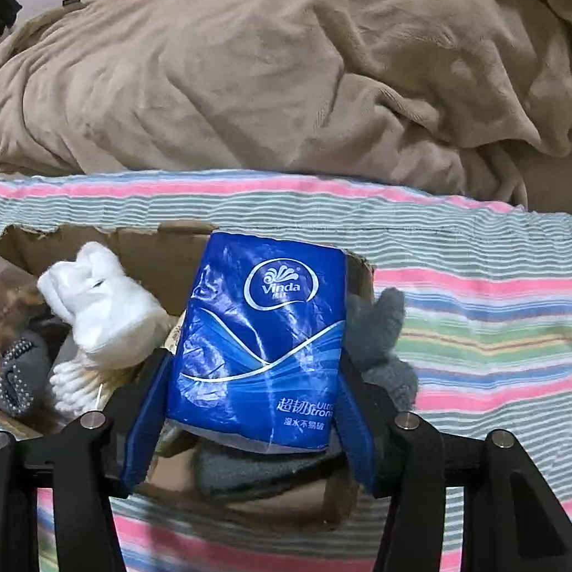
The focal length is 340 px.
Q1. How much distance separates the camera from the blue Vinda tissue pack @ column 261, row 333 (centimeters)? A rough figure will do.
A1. 11 centimeters

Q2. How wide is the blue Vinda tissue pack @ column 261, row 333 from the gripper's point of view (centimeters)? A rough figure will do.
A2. 5 centimeters

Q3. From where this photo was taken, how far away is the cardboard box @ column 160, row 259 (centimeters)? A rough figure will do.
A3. 19 centimeters

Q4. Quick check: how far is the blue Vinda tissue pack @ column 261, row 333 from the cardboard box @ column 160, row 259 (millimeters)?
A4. 101 millimeters

